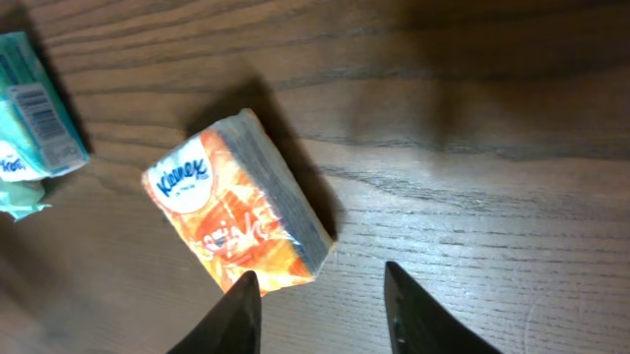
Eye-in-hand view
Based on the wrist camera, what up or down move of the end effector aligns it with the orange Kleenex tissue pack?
Just 1.7 centimeters up.
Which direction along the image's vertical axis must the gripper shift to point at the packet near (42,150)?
Move up in the image.
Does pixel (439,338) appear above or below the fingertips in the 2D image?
Pixel (439,338) appears below the fingertips in the 2D image.
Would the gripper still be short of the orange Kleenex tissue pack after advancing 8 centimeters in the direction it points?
Nope
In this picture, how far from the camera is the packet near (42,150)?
I'd say 17.0 centimeters.
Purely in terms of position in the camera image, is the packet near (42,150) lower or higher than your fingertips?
In the camera image, the packet near (42,150) appears higher than the fingertips.
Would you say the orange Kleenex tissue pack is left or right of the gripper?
Left, I think.
